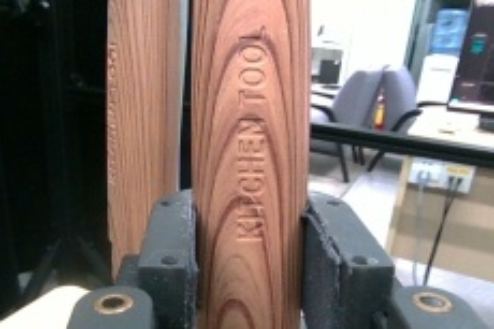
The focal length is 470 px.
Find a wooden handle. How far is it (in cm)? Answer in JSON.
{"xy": [250, 31], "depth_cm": 8.8}
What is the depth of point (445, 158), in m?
1.018
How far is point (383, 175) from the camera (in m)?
3.419
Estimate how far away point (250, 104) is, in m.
0.090
